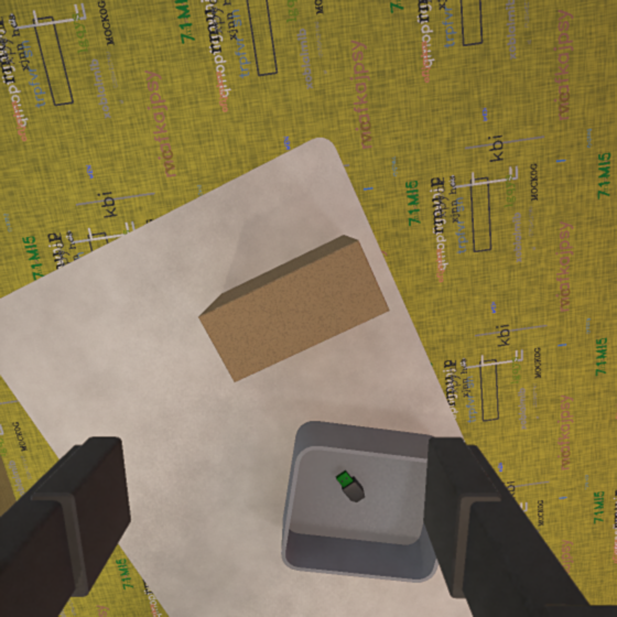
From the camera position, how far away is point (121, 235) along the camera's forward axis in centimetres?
35.0

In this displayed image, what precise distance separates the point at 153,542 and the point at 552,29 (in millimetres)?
583

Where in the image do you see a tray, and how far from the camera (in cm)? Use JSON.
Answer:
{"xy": [365, 525], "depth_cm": 41.5}

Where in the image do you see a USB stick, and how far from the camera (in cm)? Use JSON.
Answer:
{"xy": [350, 486], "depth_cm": 39.3}

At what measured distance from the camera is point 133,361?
1.229 feet

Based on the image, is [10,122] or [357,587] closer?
[10,122]

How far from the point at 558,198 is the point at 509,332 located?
12.2 centimetres

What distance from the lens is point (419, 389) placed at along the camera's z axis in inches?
15.27

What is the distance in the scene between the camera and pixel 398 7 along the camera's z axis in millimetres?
319

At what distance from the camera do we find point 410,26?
322 mm

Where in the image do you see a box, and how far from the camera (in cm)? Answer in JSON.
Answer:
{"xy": [293, 307], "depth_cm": 27.6}

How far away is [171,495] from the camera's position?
40.5 cm

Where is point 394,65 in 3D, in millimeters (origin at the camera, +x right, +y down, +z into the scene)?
(69, -193, 328)

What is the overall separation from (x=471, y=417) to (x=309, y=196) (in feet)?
0.844

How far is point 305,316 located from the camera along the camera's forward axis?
27.8 centimetres

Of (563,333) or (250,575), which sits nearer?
(563,333)

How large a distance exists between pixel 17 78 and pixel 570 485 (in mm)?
616

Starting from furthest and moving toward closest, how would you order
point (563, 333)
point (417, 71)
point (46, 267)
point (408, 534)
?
point (408, 534) > point (563, 333) > point (46, 267) > point (417, 71)

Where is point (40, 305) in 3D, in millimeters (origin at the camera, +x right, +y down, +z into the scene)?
(-236, -2, 361)

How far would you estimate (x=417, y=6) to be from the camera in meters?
0.319
